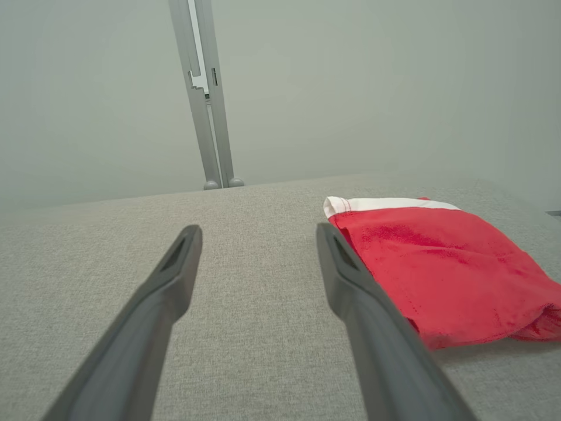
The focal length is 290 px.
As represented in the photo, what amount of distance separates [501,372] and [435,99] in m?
0.666

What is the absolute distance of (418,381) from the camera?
0.059 metres

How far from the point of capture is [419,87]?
696 millimetres

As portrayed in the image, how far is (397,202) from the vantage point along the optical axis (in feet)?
0.964

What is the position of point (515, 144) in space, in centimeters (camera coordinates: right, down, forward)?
(62.1, -17.6, 81.0)

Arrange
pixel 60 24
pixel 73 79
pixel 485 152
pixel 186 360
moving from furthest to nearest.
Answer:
pixel 485 152 > pixel 73 79 > pixel 60 24 > pixel 186 360

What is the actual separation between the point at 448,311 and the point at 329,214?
12.3 cm

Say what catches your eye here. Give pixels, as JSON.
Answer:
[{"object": "white band", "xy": [395, 204]}]

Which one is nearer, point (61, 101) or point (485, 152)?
point (61, 101)

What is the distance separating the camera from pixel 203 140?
692 mm

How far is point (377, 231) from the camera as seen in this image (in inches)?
9.92

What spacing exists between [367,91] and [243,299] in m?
0.604

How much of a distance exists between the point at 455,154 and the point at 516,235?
542 millimetres

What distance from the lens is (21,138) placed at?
62.0cm

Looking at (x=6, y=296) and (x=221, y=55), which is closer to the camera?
(x=6, y=296)

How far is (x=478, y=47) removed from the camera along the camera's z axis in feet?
2.171

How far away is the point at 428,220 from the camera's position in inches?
10.71

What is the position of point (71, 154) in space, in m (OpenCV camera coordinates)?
(-0.520, -0.141, 0.658)
